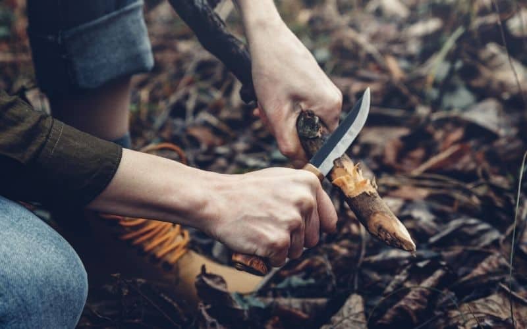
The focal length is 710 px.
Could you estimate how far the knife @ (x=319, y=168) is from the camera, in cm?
Roughly 65.3 cm.
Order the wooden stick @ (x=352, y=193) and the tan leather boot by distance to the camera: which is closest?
Looks like the wooden stick.
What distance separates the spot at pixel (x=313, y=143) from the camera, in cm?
Maybe 70.1 cm.
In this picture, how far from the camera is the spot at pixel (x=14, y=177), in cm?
The depth is 56.7 cm.
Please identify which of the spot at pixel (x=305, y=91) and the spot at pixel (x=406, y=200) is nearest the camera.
Closer: the spot at pixel (x=305, y=91)
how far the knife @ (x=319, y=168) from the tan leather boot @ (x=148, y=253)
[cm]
~25.6 cm
